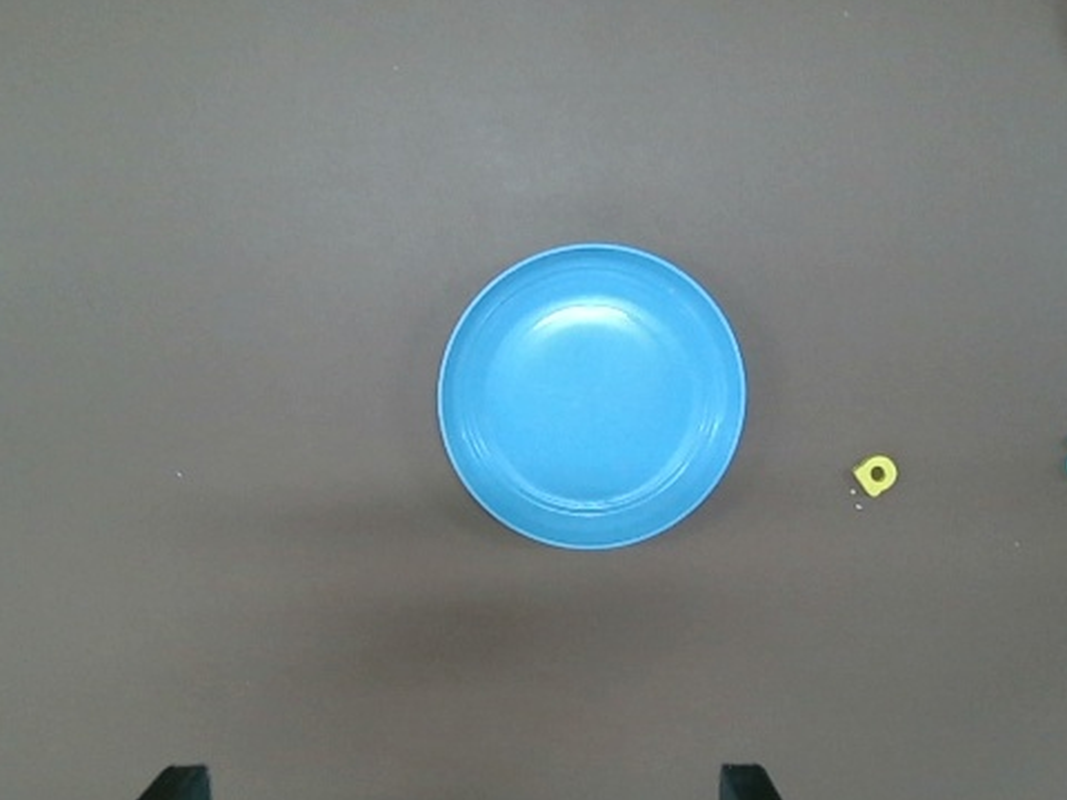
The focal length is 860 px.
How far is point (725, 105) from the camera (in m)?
0.547
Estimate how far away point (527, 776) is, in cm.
62.6
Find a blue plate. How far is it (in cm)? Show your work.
Pixel: (592, 392)
Opposite edges: (483, 505), (698, 290)
Size in pixels = √((698 - 483)² + (505 - 290)²) = 304 px
True size ≈ 19.6 cm
Distance from the camera = focal length × true size / size in pixels = 860 × 19.6 / 304 = 55.4 cm
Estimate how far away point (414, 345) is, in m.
0.571
